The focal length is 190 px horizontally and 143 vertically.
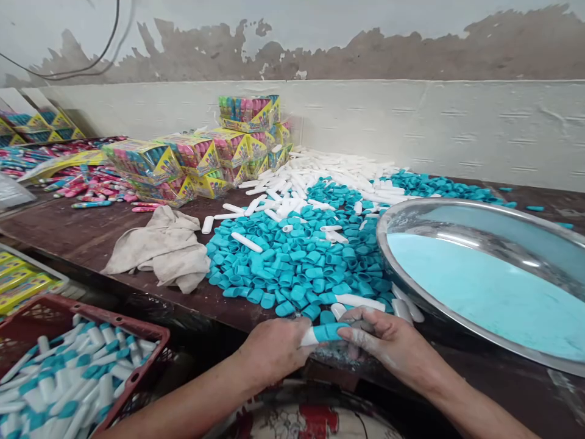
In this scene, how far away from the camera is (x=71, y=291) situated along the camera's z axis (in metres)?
0.638

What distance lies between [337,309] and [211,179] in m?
0.562

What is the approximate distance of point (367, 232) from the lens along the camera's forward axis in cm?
45.4

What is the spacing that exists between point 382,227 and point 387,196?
342mm

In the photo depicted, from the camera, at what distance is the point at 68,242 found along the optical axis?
443 millimetres

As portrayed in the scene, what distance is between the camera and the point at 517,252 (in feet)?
1.432

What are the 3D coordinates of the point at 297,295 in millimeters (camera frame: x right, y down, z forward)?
(7, 178, 335)

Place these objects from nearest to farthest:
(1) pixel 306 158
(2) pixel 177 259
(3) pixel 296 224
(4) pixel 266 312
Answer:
(4) pixel 266 312, (2) pixel 177 259, (3) pixel 296 224, (1) pixel 306 158

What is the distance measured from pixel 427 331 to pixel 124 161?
0.807 m

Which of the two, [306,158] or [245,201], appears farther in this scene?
[306,158]

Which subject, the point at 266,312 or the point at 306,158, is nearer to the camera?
the point at 266,312

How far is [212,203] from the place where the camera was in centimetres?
61.3

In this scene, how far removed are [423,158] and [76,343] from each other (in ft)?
4.866

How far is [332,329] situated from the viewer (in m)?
0.251

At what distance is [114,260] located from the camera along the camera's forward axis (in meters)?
0.396

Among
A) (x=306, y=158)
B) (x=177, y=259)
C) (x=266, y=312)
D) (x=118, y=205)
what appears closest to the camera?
(x=266, y=312)

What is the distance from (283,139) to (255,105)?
0.853 feet

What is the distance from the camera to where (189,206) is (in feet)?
1.944

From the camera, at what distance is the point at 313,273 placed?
365mm

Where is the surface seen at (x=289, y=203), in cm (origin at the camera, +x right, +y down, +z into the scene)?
(-1.2, -6.2, 56.0)

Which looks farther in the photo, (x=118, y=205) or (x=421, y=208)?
(x=118, y=205)

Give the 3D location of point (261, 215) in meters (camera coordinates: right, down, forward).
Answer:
(-0.088, -0.014, 0.518)

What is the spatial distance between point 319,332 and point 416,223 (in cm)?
40.4
